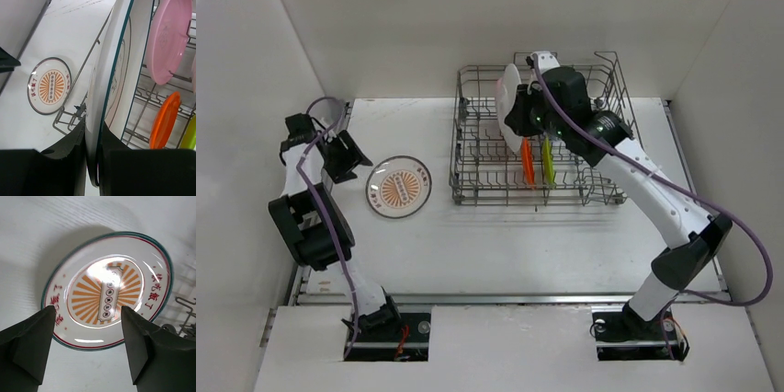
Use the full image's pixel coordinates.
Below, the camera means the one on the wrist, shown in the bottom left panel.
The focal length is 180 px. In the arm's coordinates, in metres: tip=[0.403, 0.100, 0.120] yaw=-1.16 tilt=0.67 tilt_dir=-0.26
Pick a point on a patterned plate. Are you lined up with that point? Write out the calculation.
Patterned plate: at (106, 290)
Spot straight below the gripper: (61, 283)
Error right in the image: about 0.067 m
Error up in the image: about -0.024 m
Image right, in the arm's axes = (cos(yaw), sin(yaw)) = (cos(-1.16), sin(-1.16)) = (0.399, -0.917)
Image up, in the arm's axes = (-sin(yaw), cos(yaw)) = (0.917, 0.399)
Move = error right * image right + error up * image up = 0.067 * (0.399, -0.917) + (-0.024) * (0.917, 0.399) = (0.005, -0.071) m
Target = tip + move = (0.403, 0.100) + (0.005, -0.071) = (0.408, 0.029) m
Distance to move = sqrt(0.005^2 + (-0.071)^2) = 0.071 m
Lined up (within 0.02 m)? 0.071 >= 0.02, so no
